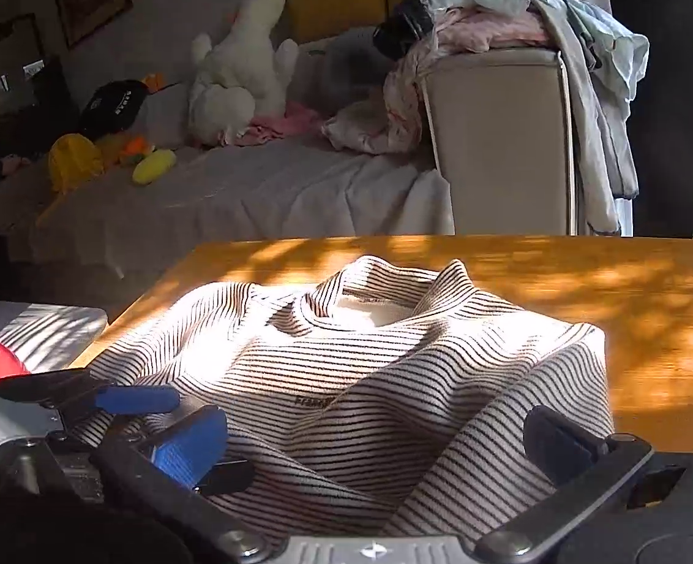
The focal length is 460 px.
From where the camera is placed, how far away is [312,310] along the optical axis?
317 mm

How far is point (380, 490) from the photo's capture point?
0.192 m

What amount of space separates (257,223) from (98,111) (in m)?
1.524

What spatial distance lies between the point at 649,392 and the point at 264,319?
267 millimetres

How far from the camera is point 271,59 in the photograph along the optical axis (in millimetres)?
1434

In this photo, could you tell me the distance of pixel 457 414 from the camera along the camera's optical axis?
203 mm

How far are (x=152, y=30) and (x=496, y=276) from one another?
2356mm

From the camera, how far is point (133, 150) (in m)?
1.805

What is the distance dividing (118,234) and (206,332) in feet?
4.120

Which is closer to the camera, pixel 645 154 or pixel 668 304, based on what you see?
pixel 668 304

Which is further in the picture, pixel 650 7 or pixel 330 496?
pixel 650 7

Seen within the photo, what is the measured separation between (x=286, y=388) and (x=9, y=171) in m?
2.473

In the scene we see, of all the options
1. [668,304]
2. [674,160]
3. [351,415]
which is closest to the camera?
[351,415]

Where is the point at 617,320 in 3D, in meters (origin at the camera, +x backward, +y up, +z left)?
(-0.303, -0.028, -0.205)

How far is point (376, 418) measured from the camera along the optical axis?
21.5 centimetres

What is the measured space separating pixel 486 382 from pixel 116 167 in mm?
1886

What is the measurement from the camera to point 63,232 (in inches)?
63.01

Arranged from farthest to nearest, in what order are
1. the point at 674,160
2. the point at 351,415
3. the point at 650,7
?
the point at 674,160, the point at 650,7, the point at 351,415

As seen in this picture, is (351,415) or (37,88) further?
(37,88)

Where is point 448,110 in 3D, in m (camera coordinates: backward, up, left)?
(-0.749, 0.304, -0.175)

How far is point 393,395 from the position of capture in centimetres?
21.6

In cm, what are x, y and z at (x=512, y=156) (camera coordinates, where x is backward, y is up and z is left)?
(-72.2, 21.6, -28.0)

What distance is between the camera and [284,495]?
0.189 m
